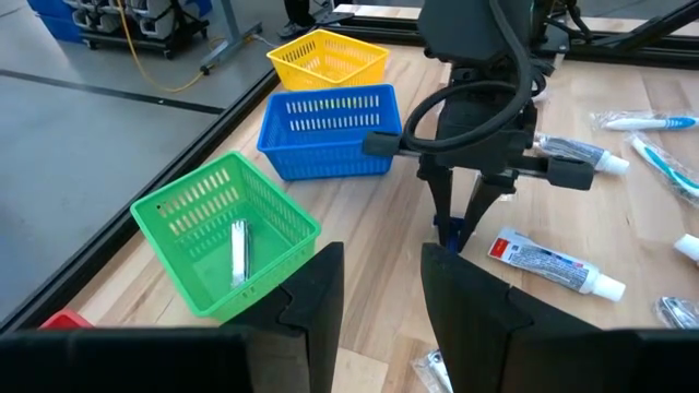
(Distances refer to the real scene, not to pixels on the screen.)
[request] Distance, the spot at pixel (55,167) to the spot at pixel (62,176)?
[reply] 0.4ft
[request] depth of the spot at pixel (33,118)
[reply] 7.4ft
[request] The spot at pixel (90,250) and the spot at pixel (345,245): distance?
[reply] 0.8ft
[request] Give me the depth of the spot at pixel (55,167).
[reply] 6.2ft
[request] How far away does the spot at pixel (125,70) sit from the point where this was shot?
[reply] 8.6ft
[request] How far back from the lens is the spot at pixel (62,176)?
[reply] 6.0ft
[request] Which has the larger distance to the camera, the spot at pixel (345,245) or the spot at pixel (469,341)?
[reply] the spot at pixel (345,245)
